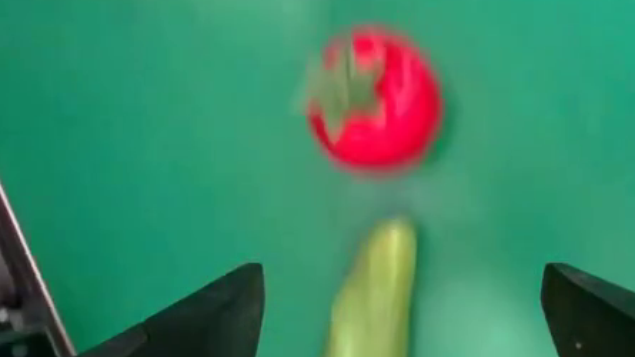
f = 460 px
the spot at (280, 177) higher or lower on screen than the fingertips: higher
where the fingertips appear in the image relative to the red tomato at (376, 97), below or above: below
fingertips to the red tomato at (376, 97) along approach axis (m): 0.114
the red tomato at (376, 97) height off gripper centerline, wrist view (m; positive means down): -0.030
